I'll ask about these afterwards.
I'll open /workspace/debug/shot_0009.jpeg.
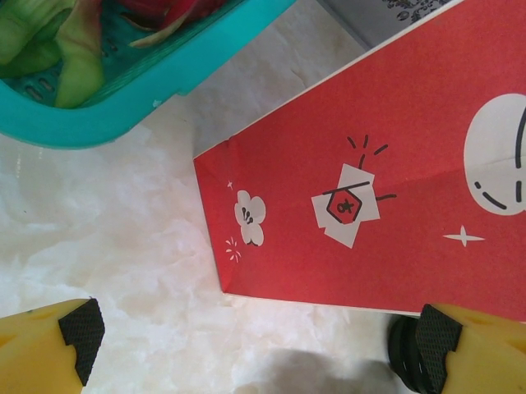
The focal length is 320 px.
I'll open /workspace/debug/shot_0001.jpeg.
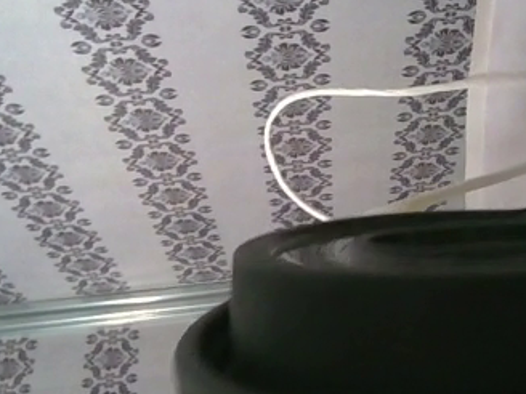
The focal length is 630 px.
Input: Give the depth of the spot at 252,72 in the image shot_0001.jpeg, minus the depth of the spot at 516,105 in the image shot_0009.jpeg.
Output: 45.5 centimeters
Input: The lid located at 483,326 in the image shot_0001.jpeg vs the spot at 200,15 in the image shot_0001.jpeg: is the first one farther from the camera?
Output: No
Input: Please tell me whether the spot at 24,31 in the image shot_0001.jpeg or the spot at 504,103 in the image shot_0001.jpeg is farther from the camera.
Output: The spot at 24,31 in the image shot_0001.jpeg
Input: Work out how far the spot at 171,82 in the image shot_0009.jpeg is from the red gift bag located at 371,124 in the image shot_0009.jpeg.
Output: 8.6 centimeters
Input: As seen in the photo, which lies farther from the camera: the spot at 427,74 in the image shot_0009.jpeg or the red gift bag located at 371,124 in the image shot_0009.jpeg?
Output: The red gift bag located at 371,124 in the image shot_0009.jpeg
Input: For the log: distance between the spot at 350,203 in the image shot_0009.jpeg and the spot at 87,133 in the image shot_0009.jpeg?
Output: 11.3 centimeters
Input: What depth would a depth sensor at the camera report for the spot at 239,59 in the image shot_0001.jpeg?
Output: 54.1 centimeters
